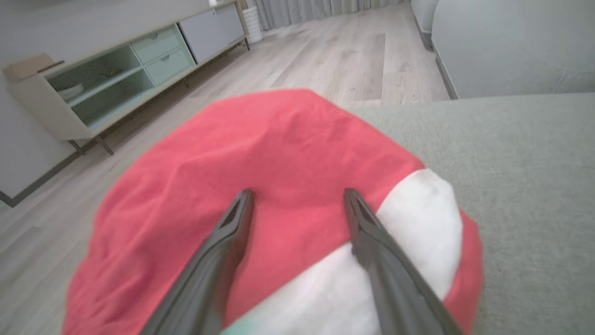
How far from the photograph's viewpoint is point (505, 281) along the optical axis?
0.123 metres

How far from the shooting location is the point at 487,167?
0.599 feet

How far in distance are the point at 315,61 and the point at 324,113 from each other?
183.4cm

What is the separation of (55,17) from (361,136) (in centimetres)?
208.0

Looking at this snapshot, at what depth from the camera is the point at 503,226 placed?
0.144m

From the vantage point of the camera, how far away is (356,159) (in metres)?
0.103

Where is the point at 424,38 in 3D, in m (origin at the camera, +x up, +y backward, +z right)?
(0.877, -1.391, 0.791)

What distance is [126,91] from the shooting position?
159.7cm

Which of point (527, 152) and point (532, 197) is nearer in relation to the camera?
point (532, 197)

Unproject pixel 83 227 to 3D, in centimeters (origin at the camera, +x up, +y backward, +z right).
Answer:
(-20.1, -89.4, -87.6)

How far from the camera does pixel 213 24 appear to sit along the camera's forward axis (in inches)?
79.10

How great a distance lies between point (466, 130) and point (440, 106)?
0.064m

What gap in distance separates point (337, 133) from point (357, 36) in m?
2.304

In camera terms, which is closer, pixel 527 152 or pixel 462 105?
pixel 527 152

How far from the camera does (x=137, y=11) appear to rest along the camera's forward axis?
5.422ft

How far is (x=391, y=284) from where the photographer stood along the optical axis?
65 millimetres

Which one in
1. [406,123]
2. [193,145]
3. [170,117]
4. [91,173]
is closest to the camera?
[193,145]

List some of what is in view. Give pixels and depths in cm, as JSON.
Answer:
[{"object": "red cloth", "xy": [279, 139], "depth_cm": 10.5}, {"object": "low sideboard", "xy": [116, 79], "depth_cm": 133.8}]
